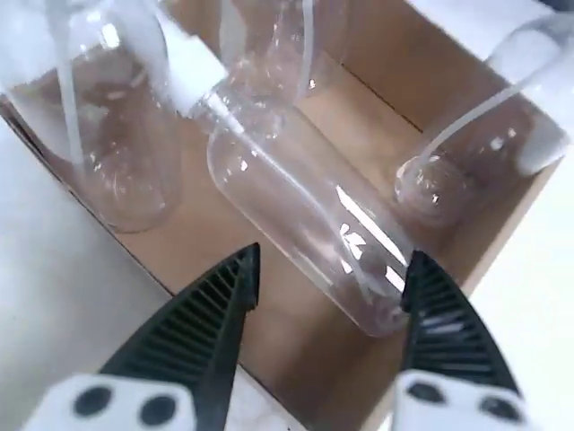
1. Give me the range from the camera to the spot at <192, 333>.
Somewhere near 97 mm.
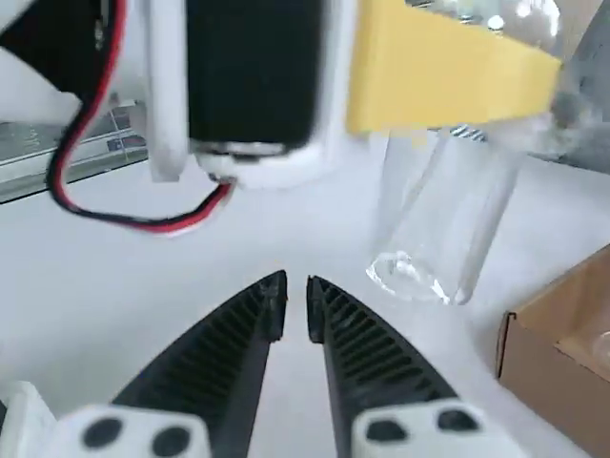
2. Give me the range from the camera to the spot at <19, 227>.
Somewhere near 473 mm.
